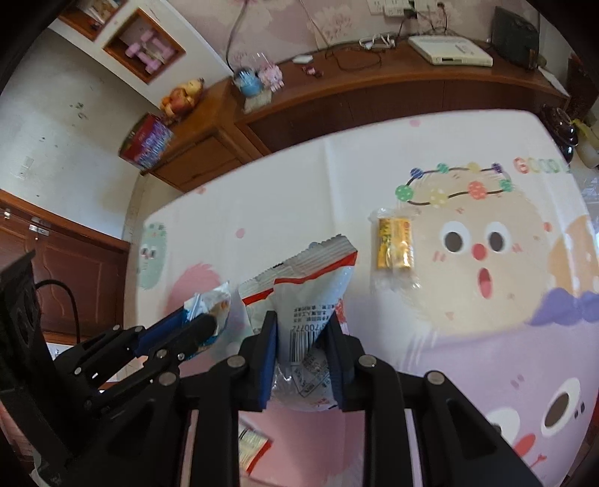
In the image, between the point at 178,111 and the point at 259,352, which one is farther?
the point at 178,111

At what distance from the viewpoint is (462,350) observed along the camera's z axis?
0.140 m

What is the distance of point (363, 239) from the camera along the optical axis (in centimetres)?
19.6

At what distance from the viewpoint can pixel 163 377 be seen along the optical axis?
0.214 feet

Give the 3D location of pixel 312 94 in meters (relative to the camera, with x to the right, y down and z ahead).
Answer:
(0.046, -0.613, 0.697)

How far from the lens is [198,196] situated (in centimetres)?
30.0

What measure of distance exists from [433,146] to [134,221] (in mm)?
2234

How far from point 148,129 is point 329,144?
87.8 cm

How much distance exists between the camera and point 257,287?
14.1 cm

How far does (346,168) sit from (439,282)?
5.58 inches

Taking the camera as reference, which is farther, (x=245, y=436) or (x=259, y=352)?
(x=245, y=436)

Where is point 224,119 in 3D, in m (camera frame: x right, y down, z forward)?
(-0.296, -0.540, 0.738)

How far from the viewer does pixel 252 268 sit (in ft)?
0.765

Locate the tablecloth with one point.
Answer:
(539, 165)

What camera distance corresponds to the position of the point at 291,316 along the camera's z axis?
11.0 cm

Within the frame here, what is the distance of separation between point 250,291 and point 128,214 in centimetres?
216.4

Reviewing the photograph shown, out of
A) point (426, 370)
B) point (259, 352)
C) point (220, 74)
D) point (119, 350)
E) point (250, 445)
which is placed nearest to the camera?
point (259, 352)

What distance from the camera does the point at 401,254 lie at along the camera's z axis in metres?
0.163
